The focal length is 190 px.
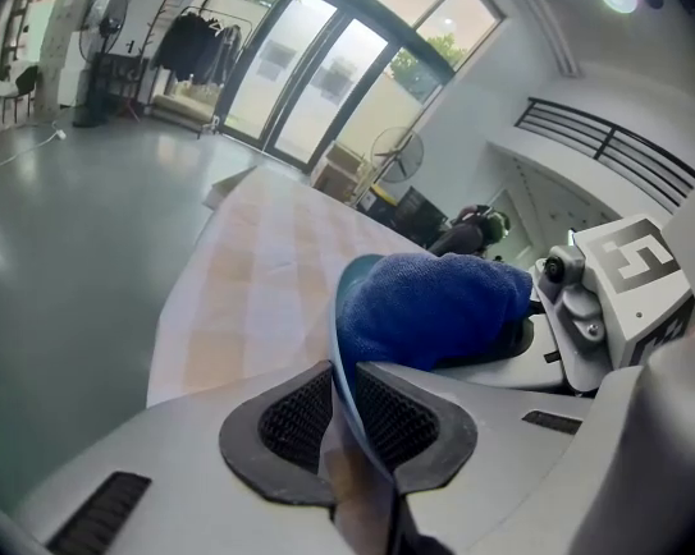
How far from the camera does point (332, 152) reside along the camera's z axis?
222.7 cm

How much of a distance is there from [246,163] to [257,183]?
231.3cm

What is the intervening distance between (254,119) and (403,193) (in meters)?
2.453

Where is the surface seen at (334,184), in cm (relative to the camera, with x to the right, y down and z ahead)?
(-15.1, -112.6, 219.6)

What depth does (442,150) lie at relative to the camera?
2.528 meters

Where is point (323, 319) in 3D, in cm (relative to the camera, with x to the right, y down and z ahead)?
(-2.0, 3.4, 15.8)

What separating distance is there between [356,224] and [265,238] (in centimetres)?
21.0

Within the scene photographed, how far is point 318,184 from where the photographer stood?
7.088 feet

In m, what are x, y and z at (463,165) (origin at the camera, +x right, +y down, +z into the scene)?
(2.008, -1.889, 2.744)

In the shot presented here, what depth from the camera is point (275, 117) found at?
2.057 meters

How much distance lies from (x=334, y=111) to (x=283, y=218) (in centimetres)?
295.3

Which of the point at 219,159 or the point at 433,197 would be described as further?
the point at 433,197

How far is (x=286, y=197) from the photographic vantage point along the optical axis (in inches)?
10.22

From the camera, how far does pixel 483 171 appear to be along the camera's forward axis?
286.6 cm

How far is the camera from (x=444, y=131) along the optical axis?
2.322m

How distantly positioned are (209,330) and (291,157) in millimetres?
3110

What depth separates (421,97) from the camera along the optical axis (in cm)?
212.9

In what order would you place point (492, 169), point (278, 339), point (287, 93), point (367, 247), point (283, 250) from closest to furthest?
point (278, 339) < point (283, 250) < point (367, 247) < point (287, 93) < point (492, 169)

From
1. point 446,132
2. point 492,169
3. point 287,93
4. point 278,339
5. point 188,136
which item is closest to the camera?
point 278,339

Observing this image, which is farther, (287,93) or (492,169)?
(492,169)

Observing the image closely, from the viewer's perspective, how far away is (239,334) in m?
0.109

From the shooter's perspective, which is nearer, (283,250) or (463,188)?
(283,250)

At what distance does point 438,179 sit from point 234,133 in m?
3.233
